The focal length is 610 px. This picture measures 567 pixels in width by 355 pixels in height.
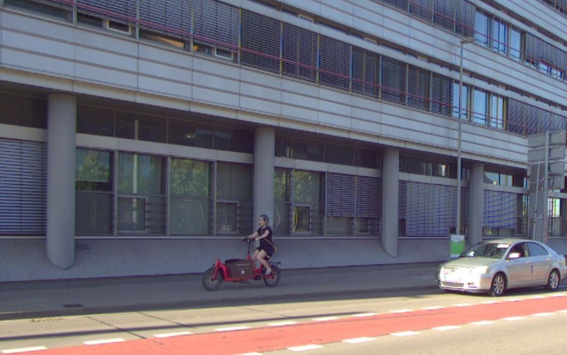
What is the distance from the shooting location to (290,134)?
20.1m

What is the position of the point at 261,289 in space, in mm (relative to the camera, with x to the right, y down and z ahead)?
(-510, 2595, 14602)

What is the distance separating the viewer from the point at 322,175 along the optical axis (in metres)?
21.0

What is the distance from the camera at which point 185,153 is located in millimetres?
17282

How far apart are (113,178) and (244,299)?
5.04 metres

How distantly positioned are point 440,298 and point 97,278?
8214 mm

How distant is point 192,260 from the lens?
16687mm

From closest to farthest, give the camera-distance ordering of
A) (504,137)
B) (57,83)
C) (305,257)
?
(57,83) < (305,257) < (504,137)

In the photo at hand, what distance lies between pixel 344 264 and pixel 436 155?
7.71m

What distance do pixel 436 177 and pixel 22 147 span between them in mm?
16050

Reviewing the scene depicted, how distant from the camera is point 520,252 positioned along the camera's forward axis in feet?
50.7

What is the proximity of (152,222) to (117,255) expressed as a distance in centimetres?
164

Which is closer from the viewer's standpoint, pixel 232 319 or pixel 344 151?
pixel 232 319

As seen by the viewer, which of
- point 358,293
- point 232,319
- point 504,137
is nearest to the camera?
point 232,319

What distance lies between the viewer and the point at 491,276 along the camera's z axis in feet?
48.9

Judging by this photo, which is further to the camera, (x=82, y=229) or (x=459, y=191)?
(x=459, y=191)

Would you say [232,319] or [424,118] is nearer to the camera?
[232,319]

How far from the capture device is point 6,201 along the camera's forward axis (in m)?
14.4

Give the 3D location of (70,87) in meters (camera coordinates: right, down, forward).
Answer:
(-4.76, -1.93, 14.43)

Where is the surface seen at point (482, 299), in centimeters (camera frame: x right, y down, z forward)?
(465, 273, 1370)

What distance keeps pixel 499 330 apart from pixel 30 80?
10.9 m

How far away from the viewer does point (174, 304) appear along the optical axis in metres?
12.7

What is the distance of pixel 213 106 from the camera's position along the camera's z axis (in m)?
16.8
